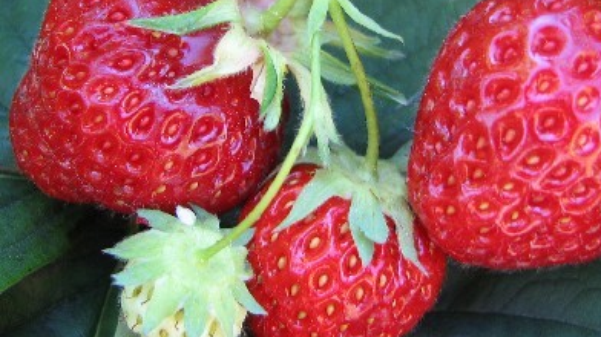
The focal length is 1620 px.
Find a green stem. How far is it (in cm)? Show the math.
Position in the image: (282, 169)
Opposite edges: (207, 259), (319, 42)
Apparent size = √((319 - 207)² + (259 - 42)²) = 244 px
Physical size ≈ 2.9 cm
Depth = focal length · physical size / apparent size = 1620 · 2.9 / 244 = 19.3 cm
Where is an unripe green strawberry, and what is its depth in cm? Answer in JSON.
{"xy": [184, 285], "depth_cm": 19.5}
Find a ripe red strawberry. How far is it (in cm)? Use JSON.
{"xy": [537, 134], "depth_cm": 19.7}
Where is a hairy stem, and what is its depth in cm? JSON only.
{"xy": [361, 85], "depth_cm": 20.2}
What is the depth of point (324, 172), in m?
0.209
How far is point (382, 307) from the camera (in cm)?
21.0
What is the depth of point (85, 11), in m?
0.207
